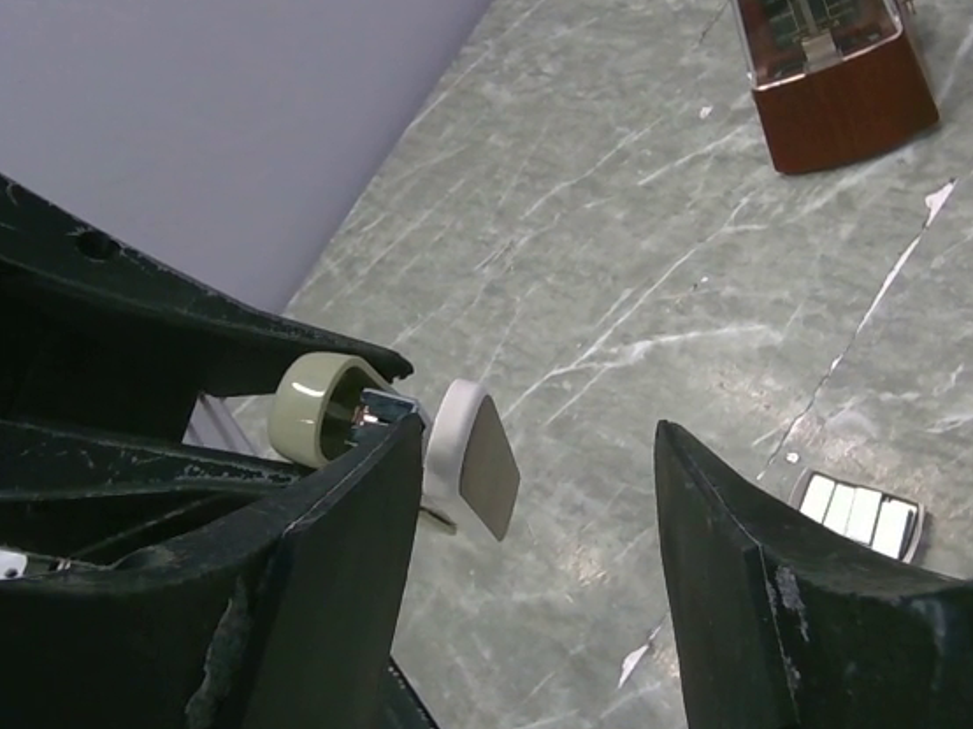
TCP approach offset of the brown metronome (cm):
27
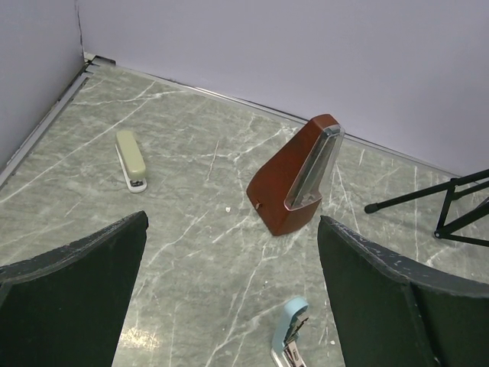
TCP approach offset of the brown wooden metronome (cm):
21
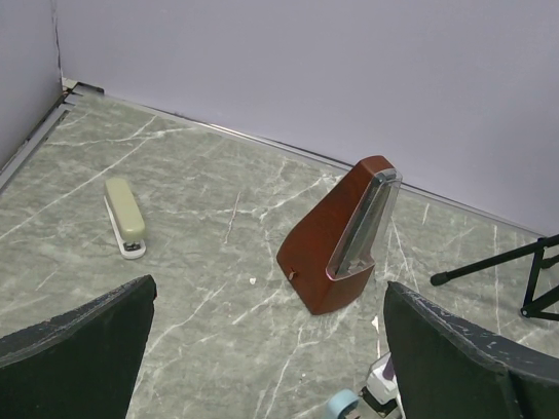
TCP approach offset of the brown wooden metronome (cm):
21
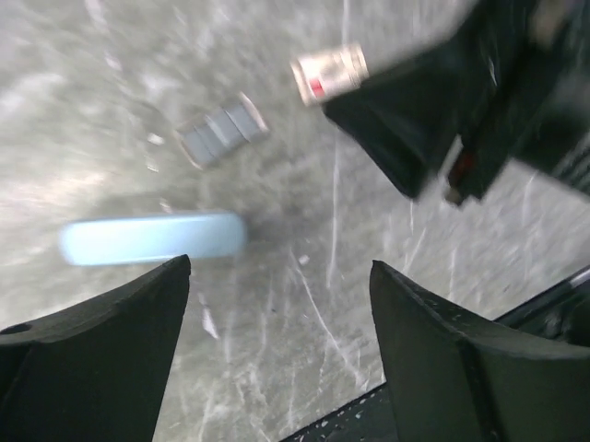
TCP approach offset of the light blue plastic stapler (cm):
5
